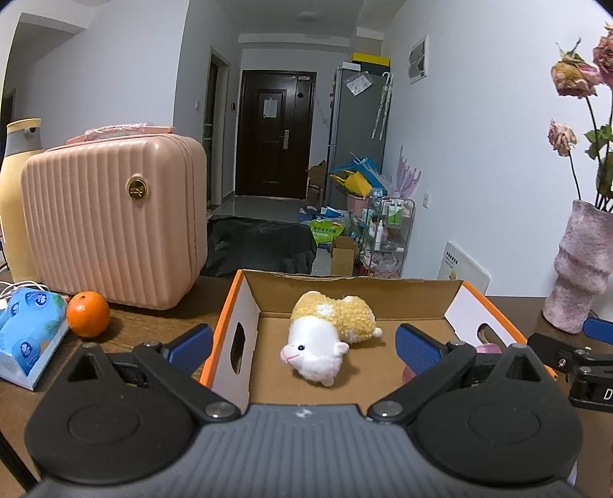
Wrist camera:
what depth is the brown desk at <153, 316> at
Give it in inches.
roughly 13.9 inches
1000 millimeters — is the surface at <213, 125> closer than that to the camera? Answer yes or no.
no
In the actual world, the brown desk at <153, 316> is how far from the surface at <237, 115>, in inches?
roughly 177.3 inches
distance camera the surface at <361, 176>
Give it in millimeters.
roughly 2429 millimeters
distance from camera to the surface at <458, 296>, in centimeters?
roughly 38.6 centimeters
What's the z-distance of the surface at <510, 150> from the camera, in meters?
roughly 0.834 meters
